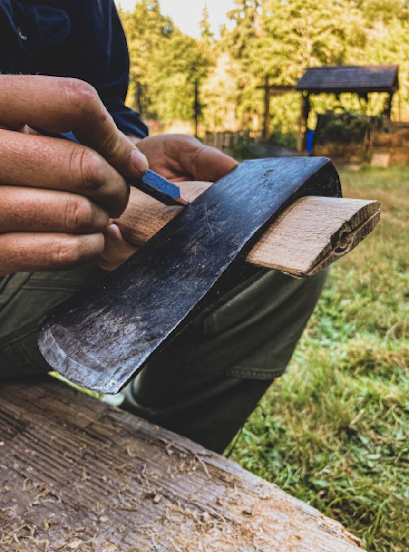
length of the axe @ [200, 262] = 17.5 cm
camera range to the axe @ [200, 262] = 29.7 cm
